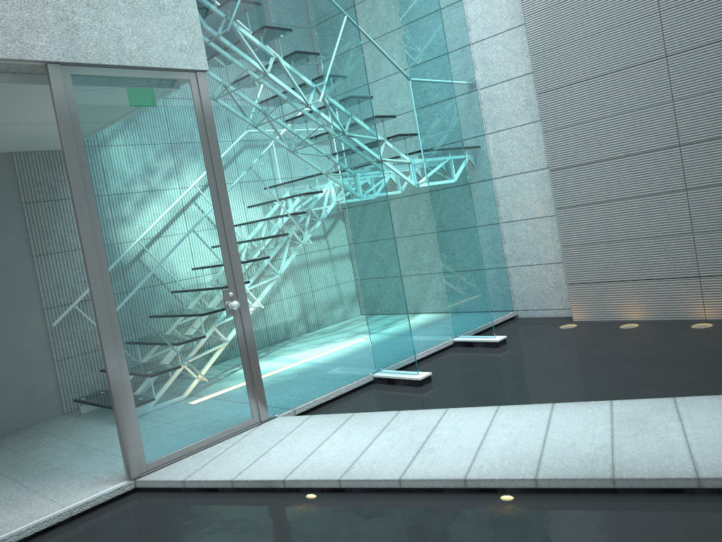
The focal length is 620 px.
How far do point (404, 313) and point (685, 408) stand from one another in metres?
1.78

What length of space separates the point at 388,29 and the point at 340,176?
1336 millimetres

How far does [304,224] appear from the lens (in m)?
4.00

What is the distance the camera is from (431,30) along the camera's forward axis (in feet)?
15.4

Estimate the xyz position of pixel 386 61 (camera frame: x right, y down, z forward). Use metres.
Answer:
(0.19, -1.42, 4.72)

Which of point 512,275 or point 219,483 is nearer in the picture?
point 219,483

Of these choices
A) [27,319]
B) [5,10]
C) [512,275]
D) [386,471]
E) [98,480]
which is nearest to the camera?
[386,471]

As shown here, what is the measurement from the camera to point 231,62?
3.71 meters

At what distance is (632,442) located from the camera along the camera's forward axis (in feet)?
8.15

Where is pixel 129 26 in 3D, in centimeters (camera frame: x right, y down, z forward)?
(-120, -115, 324)

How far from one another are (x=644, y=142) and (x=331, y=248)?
2.40 meters

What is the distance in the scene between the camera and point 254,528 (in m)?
2.45

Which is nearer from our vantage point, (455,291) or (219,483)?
(219,483)

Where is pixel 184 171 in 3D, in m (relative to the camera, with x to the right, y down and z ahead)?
(-0.97, -0.43, 3.42)

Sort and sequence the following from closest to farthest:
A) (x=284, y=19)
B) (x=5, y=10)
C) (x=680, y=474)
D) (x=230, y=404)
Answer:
(x=680, y=474) < (x=5, y=10) < (x=230, y=404) < (x=284, y=19)

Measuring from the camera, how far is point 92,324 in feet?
16.2

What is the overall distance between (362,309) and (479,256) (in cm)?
104

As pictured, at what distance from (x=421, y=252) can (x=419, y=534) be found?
111 inches

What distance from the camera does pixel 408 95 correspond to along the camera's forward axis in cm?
487

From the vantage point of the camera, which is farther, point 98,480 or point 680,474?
point 98,480

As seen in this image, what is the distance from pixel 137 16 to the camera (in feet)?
10.8

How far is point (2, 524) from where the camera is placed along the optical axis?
9.14 ft

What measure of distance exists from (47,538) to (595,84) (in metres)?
4.45
